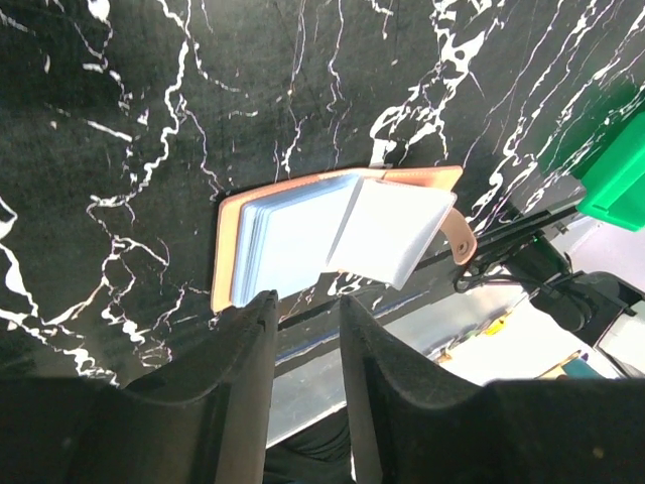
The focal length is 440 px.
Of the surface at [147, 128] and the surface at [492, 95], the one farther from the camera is the surface at [492, 95].
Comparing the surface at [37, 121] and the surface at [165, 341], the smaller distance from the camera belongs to the surface at [37, 121].
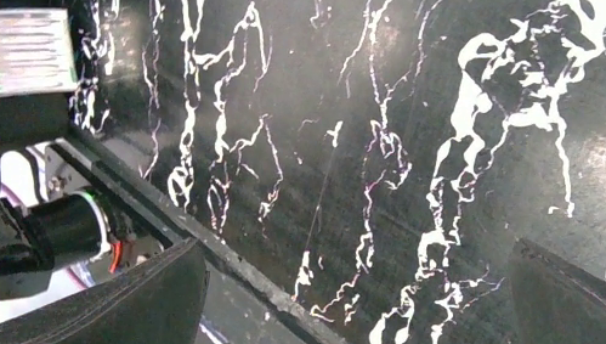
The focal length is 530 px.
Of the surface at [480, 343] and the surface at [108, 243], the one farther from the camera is the surface at [108, 243].
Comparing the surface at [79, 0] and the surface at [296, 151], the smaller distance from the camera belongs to the surface at [296, 151].
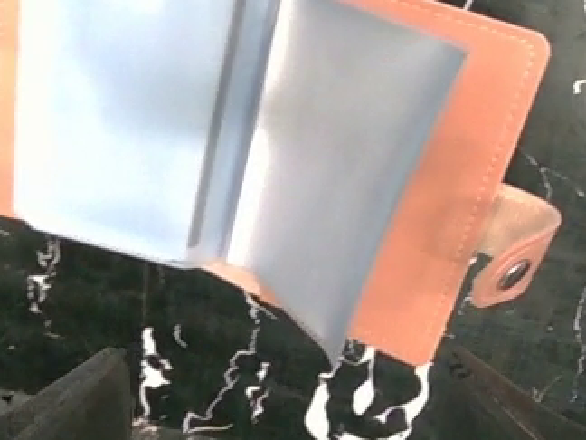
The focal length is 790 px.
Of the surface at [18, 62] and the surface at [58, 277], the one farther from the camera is the surface at [58, 277].
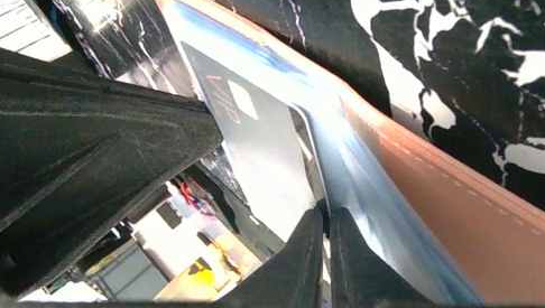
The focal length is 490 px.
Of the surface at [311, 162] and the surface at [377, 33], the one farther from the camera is the surface at [311, 162].
